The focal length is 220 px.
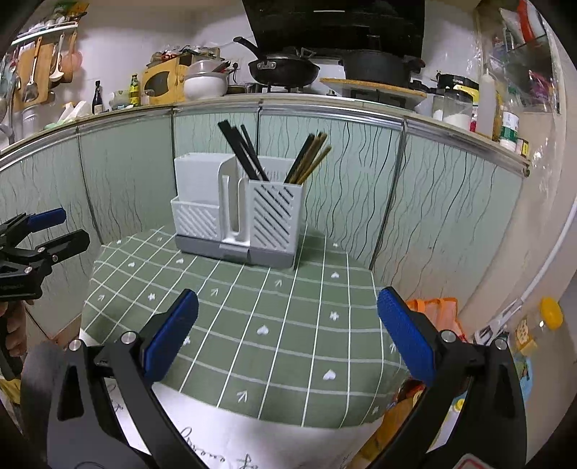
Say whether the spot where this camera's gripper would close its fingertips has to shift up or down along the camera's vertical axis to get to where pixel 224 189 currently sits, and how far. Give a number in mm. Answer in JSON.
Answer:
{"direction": "up", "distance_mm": 103}

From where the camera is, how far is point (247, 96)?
24.94 inches

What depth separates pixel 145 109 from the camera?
650 millimetres

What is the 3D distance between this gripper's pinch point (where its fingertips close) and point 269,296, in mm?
222

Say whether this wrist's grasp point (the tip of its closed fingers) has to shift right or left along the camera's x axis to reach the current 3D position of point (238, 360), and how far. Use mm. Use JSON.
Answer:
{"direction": "left", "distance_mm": 60}

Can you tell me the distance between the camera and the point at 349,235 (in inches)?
27.47

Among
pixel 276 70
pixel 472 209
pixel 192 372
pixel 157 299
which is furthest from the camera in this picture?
pixel 276 70

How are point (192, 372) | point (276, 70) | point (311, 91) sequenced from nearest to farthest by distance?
point (192, 372) < point (276, 70) < point (311, 91)

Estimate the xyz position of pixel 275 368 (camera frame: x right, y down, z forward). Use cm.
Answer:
(-1.3, 16.9, 23.4)

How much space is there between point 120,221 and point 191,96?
1.883ft

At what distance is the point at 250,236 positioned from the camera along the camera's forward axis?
1.226 ft

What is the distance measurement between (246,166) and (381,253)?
52.6 centimetres

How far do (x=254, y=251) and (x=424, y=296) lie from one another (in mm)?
638

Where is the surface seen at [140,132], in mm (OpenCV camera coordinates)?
(-575, -387, 677)

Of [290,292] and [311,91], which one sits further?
[311,91]

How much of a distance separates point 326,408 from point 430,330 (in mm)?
199

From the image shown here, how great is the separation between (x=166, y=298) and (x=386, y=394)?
14.24 inches

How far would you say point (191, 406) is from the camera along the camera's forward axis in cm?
17.3

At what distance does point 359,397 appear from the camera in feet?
0.65

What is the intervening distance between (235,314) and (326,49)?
1.24 metres

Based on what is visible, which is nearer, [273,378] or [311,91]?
[273,378]

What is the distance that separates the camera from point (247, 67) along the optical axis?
3.606 feet

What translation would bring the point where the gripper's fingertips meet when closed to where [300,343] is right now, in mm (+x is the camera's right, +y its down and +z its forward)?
(19, 114, 140)

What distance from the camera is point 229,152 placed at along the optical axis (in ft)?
2.46

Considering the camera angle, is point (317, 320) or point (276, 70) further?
point (276, 70)

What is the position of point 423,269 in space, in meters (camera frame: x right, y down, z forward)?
(0.447, 0.127, 0.616)

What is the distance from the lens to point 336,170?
62.7 centimetres
